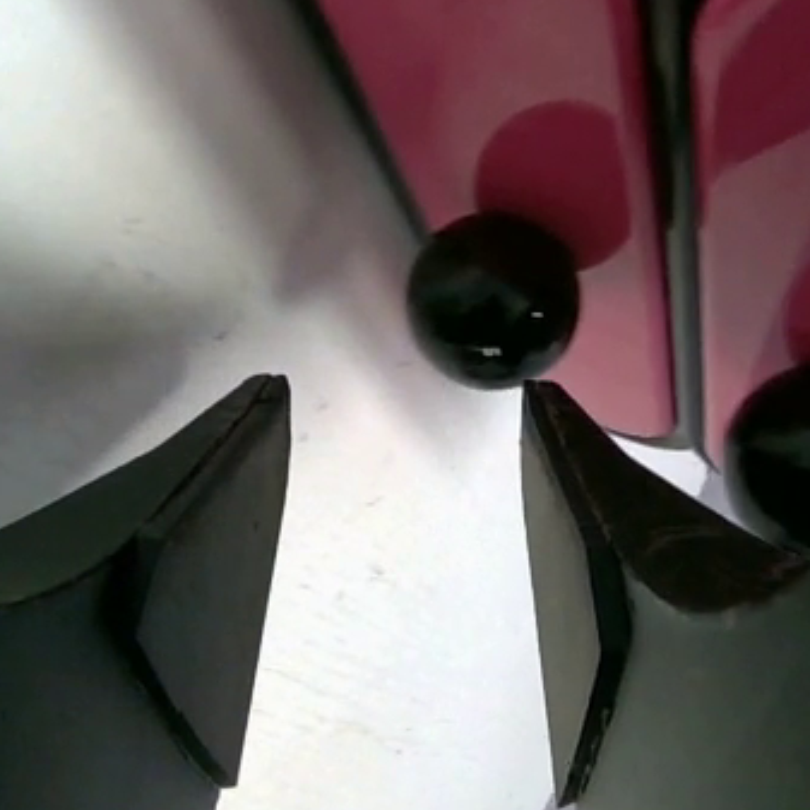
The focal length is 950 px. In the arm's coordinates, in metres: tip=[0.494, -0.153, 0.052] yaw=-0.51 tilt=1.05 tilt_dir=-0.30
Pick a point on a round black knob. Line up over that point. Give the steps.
Round black knob: pixel (493, 301)
Where the gripper would land: (237, 325)
Offset right in the picture: about 0.007 m
Offset up in the picture: about 0.021 m
Picture right, in the arm's axes = (cos(yaw), sin(yaw)) = (cos(-0.51), sin(-0.51)) = (0.873, -0.488)
Picture up, in the arm's axes = (-sin(yaw), cos(yaw)) = (0.488, 0.873)
Move = offset right * picture right + offset up * picture up = 0.007 * (0.873, -0.488) + 0.021 * (0.488, 0.873) = (0.016, 0.015) m
Target = tip + move = (0.494, -0.153) + (0.016, 0.015) = (0.510, -0.138) m
Distance to move = sqrt(0.016^2 + 0.015^2) = 0.022 m
Already lined up (within 0.02 m)? 0.022 >= 0.02, so no
